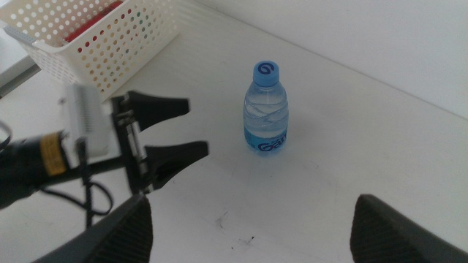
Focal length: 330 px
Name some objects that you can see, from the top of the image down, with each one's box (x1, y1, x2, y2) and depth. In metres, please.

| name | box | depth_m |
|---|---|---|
| white plastic basket | [0, 0, 178, 101] | 0.552 |
| red object | [64, 1, 123, 42] | 0.659 |
| clear plastic water bottle | [244, 61, 289, 153] | 0.425 |

